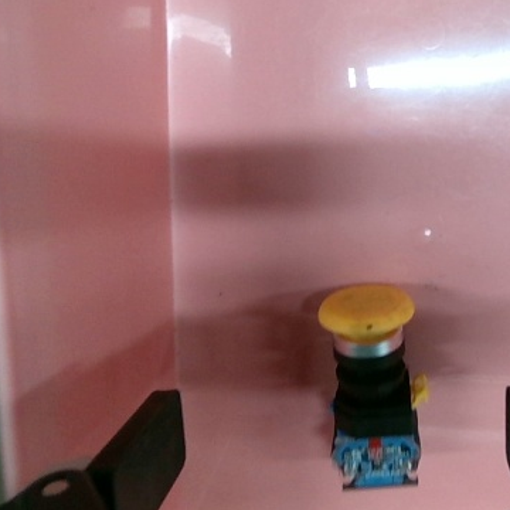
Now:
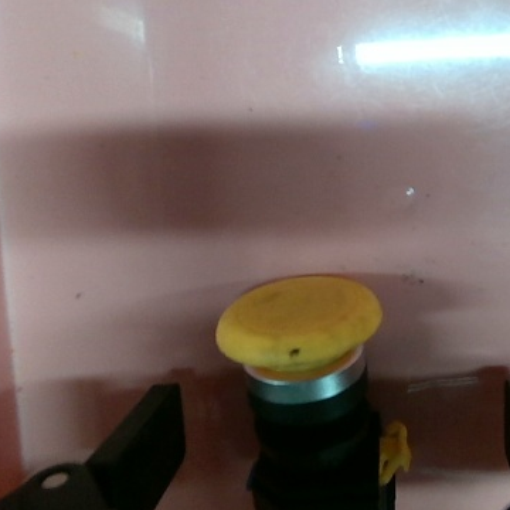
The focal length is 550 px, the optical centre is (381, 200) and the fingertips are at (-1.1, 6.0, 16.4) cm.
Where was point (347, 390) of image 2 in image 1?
[393, 352]
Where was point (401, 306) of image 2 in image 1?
[424, 306]
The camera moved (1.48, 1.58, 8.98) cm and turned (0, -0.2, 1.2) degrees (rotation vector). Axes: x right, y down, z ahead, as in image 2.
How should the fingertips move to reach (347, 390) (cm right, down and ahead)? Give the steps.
Match in image 1: (393, 352)
Lens distortion: small
With the camera's turn undone = (393, 352) rotated by (0, 0.2, -1.2) degrees = (398, 352)
Parallax in x = 398 − 347 = 51 px
Pixels from centre = 398 − 381 = 17 px
Depth = (focal length × move right − pixels from centre × move ahead) / parallax = (550 × 1.48 − 17 × 8.98) / 51 = (814 − 152.66) / 51 = 661.34 / 51 = 13.0 cm
Right of the camera = (x − centre x) × depth / focal length = (347 − 381) × 13.0 / 550 = -0.8 cm
Down from the camera = (y − centre y) × depth / focal length = (390 − 200) × 13.0 / 550 = 4.5 cm
Offset = (right, down, depth) − fingertips = (-0.8, 4.5, 13.0) − (-1.1, 6.0, 16.4) = (0.3, -1.5, -3.4) cm
Between the fingers? no
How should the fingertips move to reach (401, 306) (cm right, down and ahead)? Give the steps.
Match in image 1: (424, 306)
Lens distortion: small
With the camera's turn undone = (424, 306) rotated by (0, 0.2, -1.2) degrees = (428, 305)
Parallax in x = 428 − 401 = 27 px
Pixels from centre = 428 − 381 = 47 px
Depth = (focal length × move right − pixels from centre × move ahead) / parallax = (550 × 1.48 − 47 × 8.98) / 27 = (814 − 422.06) / 27 = 391.94 / 27 = 14.5 cm
Right of the camera = (x − centre x) × depth / focal length = (401 − 381) × 14.5 / 550 = 0.5 cm
Down from the camera = (y − centre y) × depth / focal length = (306 − 200) × 14.5 / 550 = 2.8 cm
Offset = (right, down, depth) − fingertips = (0.5, 2.8, 14.5) − (-1.1, 6.0, 16.4) = (1.6, -3.2, -1.9) cm
Between the fingers? no
